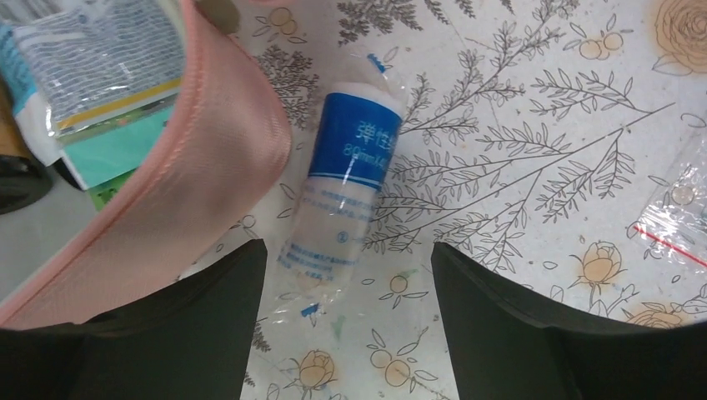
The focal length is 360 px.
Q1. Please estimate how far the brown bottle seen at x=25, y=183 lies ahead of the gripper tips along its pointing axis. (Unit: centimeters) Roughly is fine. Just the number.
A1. 3

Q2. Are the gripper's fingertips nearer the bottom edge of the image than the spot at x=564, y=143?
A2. yes

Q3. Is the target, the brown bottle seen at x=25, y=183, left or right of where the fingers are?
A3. left

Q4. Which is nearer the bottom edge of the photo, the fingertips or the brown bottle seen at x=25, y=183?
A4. the fingertips

